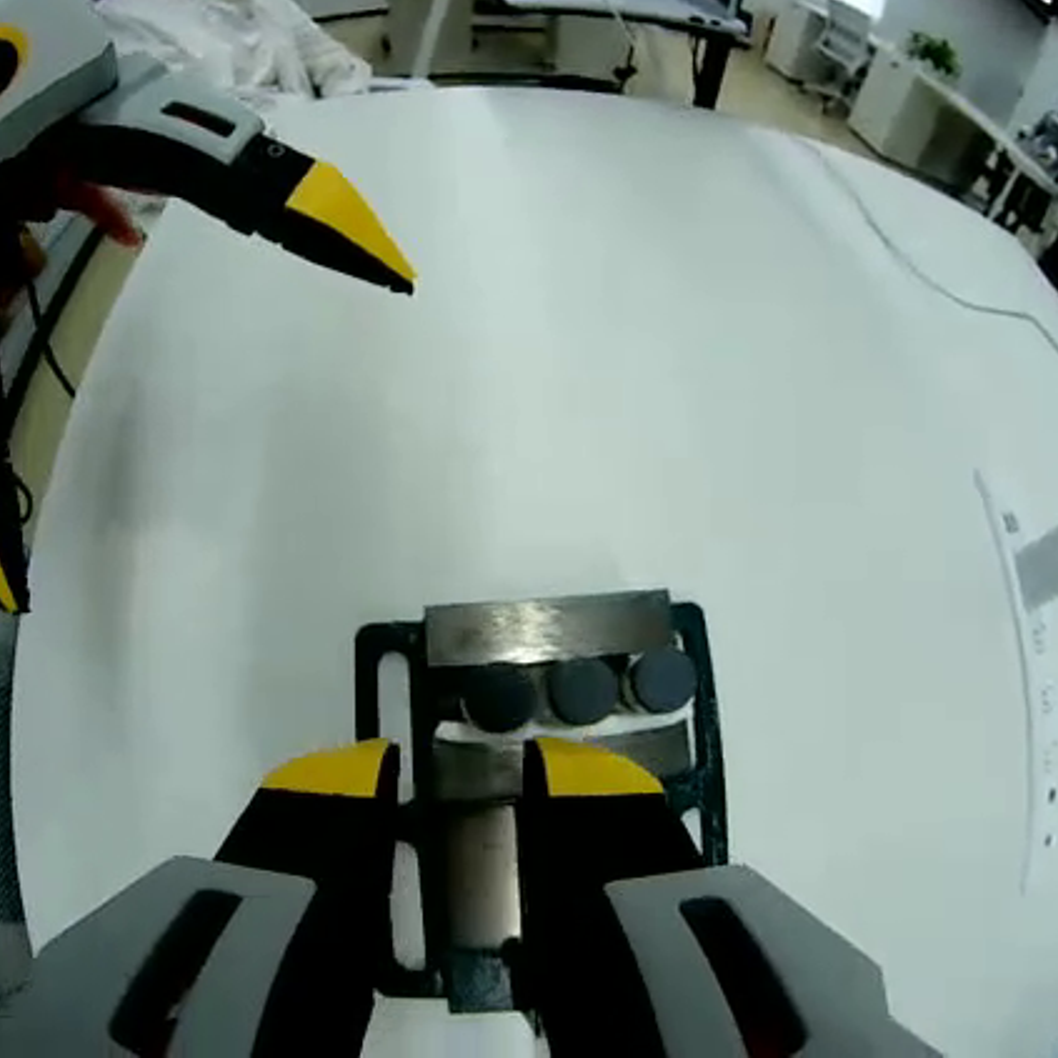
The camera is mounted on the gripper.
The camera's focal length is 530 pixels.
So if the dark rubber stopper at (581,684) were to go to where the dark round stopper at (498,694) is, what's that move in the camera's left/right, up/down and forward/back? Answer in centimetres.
left: 2.2; down: 0.1; back: 0.1
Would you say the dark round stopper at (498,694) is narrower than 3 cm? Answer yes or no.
Yes
